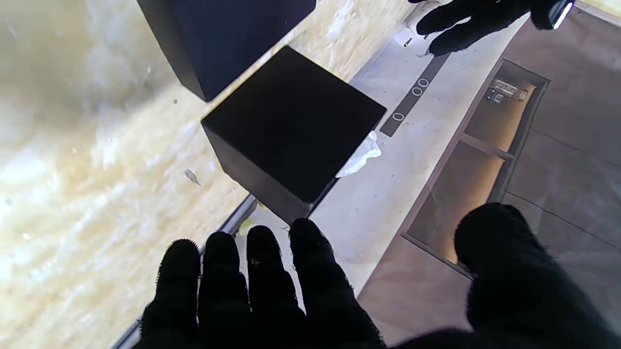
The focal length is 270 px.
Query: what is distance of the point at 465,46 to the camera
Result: 24.3 centimetres
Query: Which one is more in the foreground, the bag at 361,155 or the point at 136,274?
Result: the bag at 361,155
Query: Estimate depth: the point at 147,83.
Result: 19.4 centimetres
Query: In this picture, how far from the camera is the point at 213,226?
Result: 53.2 centimetres
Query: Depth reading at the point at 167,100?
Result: 22.0 centimetres
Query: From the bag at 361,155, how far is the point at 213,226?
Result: 36.5 centimetres
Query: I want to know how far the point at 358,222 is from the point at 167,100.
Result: 45.5 centimetres
